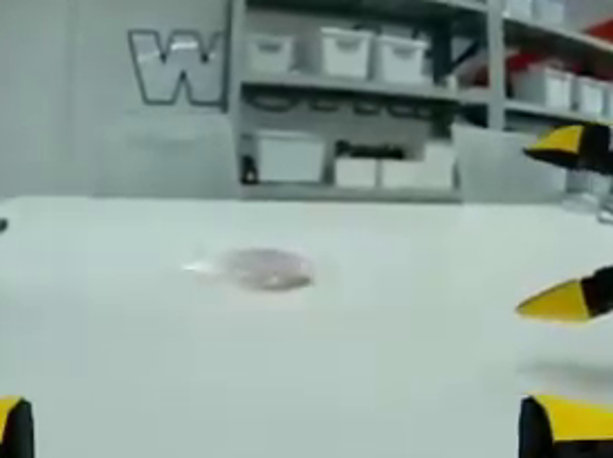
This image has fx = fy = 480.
Q: The spot at pixel (445, 225) or the white table located at (111, 400), which one's closer?
A: The white table located at (111, 400)
Q: Distance, the white table located at (111, 400) to the spot at pixel (474, 259) in m?
A: 0.51 m
Q: Is it the spot at pixel (243, 443) or the spot at pixel (319, 93) that's farther from the camera?
A: The spot at pixel (319, 93)
Q: I need to know: is the spot at pixel (474, 259) nearer the camera than the spot at pixel (160, 23) is? Yes or no?
A: Yes
Q: The spot at pixel (328, 55): less than 1 m from camera? Yes or no?
A: No
Q: camera to the spot at pixel (364, 180) distance pls
[m]
A: 2.68 m
Q: how far apart the spot at pixel (243, 443) and the spot at pixel (160, 23)
[m]
A: 2.93 m
